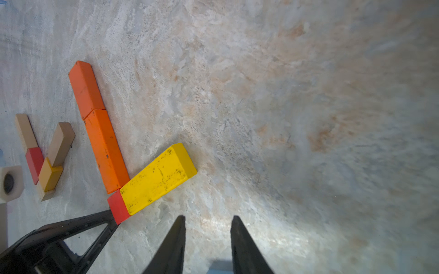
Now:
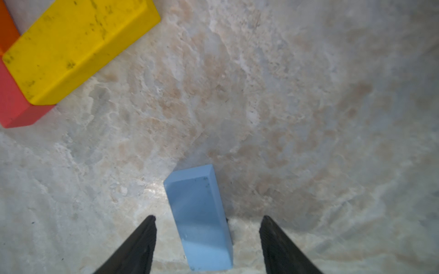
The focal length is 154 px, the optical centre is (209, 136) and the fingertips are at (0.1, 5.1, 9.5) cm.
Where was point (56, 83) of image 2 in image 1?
[142, 208]
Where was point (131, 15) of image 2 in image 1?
[179, 181]
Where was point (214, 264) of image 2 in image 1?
out of view
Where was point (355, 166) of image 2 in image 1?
out of view
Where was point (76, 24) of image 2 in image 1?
[153, 181]
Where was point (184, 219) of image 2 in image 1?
out of view
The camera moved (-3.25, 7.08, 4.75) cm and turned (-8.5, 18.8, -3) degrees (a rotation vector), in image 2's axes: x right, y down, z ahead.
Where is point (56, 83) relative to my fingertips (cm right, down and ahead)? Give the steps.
Match in image 1: (142, 208)
Lens distortion: small, but non-square pixels can throw off triangulation
Depth by eye: about 8.9 cm
Right of the camera: about -8.9 cm
Down from the camera: about -2.9 cm
From the fingertips = (right, down, depth) - fingertips = (-8.9, -2.9, 8.9) - (0.1, 5.1, 9.5) = (-9.0, -8.0, -0.6) cm
If I closed now, would that point be between the fingertips? no
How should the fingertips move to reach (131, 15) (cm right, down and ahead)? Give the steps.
Match in image 1: (179, 181)
Lens distortion: small, but non-square pixels can throw off triangulation
Depth by eye: about 7.5 cm
Right of the camera: about -3.8 cm
Down from the camera: about -5.6 cm
From the fingertips = (right, down, depth) - fingertips = (-3.8, -5.6, 7.5) - (0.1, 5.1, 9.5) = (-3.9, -10.7, -2.0) cm
If I closed now, would that point be between the fingertips? no
